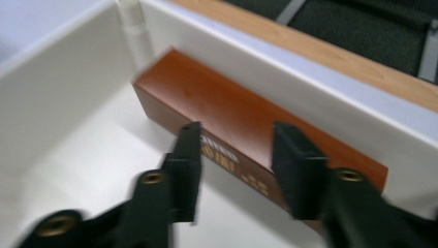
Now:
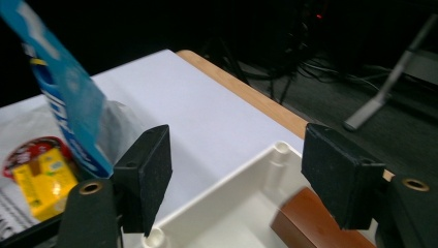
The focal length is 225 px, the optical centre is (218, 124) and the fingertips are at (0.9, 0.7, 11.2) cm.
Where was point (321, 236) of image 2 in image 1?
[188, 99]
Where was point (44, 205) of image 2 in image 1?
out of view
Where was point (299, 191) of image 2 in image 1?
[162, 55]
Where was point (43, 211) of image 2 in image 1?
out of view
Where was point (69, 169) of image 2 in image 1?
out of view
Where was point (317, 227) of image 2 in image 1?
[183, 90]
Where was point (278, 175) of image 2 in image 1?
[144, 48]
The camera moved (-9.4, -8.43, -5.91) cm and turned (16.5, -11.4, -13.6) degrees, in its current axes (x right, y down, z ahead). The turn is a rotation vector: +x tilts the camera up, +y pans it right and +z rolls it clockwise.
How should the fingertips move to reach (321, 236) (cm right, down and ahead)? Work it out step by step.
Same point in image 1: (188, 99)
Lens distortion: small
With the camera's turn undone = (188, 99) rotated by (-16.5, 11.4, 13.6) degrees = (232, 163)
Parallax in x = 232 - 321 = -89 px
Pixels from centre = 232 - 218 = 14 px
Depth = (focal length × move right - pixels from centre × move ahead) / parallax = (225 × (-9.4) - 14 × (-5.91)) / (-89) = (-2115 - (-82.74)) / (-89) = -2032.26 / (-89) = 22.8 cm
Right of the camera ≈ 10.6 cm
Down from the camera ≈ 11.4 cm
Offset = (right, down, depth) - fingertips = (10.6, 11.4, 22.8) - (0.9, 0.7, 11.2) = (9.7, 10.7, 11.6) cm
Between the fingers? no
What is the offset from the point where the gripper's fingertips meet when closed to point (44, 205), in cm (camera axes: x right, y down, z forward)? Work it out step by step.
Same point in image 1: out of view, so can't triangulate
Depth ≈ 19.4 cm
Right of the camera ≈ -15.1 cm
Down from the camera ≈ 7.1 cm
Offset = (right, down, depth) - fingertips = (-15.1, 7.1, 19.4) - (0.9, 0.7, 11.2) = (-16.0, 6.4, 8.2) cm
Between the fingers? no
